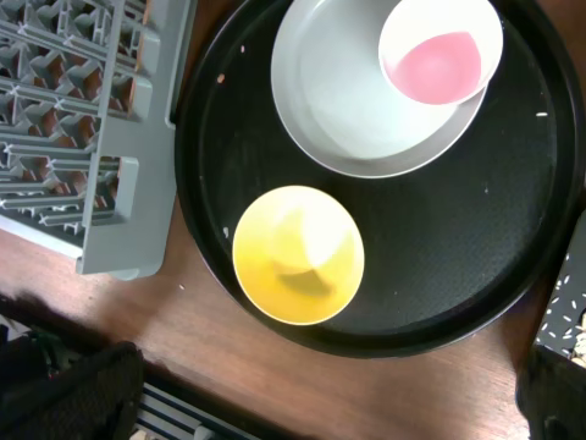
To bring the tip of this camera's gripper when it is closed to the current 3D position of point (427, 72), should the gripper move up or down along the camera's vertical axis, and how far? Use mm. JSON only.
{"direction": "up", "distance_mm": 155}

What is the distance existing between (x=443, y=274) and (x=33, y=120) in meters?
0.497

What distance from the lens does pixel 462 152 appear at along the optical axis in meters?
0.329

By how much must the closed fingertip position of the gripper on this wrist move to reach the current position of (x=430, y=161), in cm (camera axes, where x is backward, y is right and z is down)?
(-23.6, 10.9, -8.4)

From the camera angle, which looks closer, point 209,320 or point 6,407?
point 6,407

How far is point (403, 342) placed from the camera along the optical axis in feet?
1.172

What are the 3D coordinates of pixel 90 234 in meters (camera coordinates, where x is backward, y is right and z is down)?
(-0.332, -0.161, 0.011)

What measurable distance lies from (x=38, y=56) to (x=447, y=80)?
0.454 m

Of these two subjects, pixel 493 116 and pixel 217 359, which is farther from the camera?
pixel 217 359

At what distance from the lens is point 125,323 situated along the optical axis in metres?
0.487

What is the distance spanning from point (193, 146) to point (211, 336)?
0.206 meters

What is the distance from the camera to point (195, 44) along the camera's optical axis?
41.5 cm

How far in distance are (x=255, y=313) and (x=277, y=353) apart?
52 mm

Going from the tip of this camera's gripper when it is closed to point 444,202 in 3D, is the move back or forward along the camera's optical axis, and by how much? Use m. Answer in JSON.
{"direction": "forward", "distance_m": 0.244}

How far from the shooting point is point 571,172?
11.40 inches

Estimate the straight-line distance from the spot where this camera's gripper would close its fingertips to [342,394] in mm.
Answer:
334

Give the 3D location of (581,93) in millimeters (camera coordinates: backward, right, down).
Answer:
(-293, 230, -101)

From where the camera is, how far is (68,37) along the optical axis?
45.1 cm

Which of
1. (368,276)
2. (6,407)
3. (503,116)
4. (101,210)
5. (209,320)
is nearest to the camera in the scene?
(6,407)

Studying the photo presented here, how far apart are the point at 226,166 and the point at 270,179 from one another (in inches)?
2.00

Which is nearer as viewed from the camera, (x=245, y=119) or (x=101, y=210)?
(x=101, y=210)

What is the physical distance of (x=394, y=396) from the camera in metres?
0.375

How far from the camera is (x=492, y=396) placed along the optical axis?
342 millimetres

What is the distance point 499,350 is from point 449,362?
0.045 meters

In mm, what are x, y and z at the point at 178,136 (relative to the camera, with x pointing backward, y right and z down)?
(-409, -113, -84)

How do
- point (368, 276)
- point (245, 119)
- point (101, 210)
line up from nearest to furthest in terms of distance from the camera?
point (101, 210)
point (368, 276)
point (245, 119)

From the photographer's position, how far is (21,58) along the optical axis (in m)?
0.482
